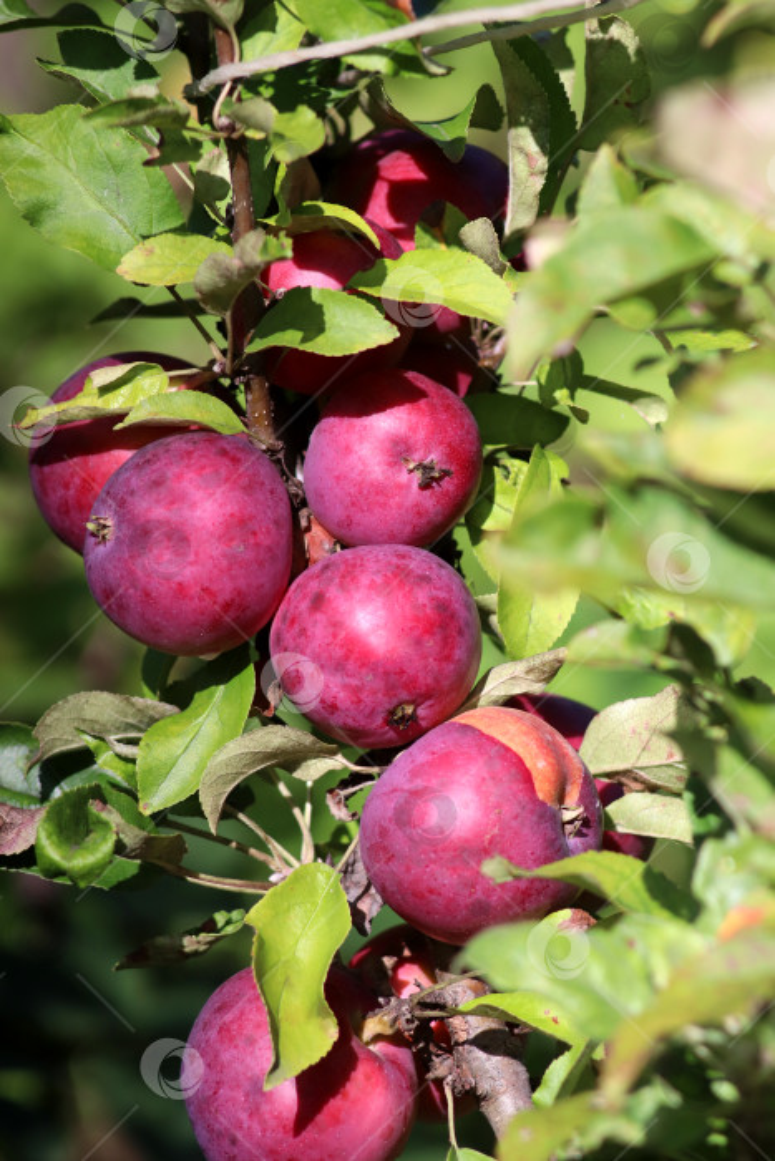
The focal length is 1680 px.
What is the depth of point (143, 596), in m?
0.533
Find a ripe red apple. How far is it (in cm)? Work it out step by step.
Position in the image: (477, 821)
Endpoints: (382, 896), (571, 747)
Apparent size = √((571 - 382)² + (896 - 747)²) = 241 px
True size ≈ 7.3 cm
Distance from the camera = focal length × true size / apparent size = 1680 × 7.3 / 241 = 50.9 cm
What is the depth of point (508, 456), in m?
0.608
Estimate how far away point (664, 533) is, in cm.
36.7
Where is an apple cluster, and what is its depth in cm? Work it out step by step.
Position in the image: (346, 654)
Endpoints: (354, 148), (379, 1160)
Apparent size = √((379 - 354)² + (1160 - 148)²) = 1012 px
True size ≈ 32.1 cm
Distance from the camera = focal length × true size / apparent size = 1680 × 32.1 / 1012 = 53.3 cm
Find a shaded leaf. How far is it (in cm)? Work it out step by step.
Position in the image: (299, 964)
Endpoints: (291, 1075), (307, 864)
Apparent size = √((307 - 291)² + (1075 - 864)²) = 212 px
True size ≈ 6.3 cm
Distance from the camera = focal length × true size / apparent size = 1680 × 6.3 / 212 = 49.9 cm
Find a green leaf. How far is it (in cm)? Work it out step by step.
Position in the image: (584, 966)
Endpoints: (458, 962), (697, 952)
Apparent size = √((697 - 458)² + (962 - 952)²) = 239 px
True size ≈ 5.6 cm
Distance from the camera = focal length × true size / apparent size = 1680 × 5.6 / 239 = 39.4 cm
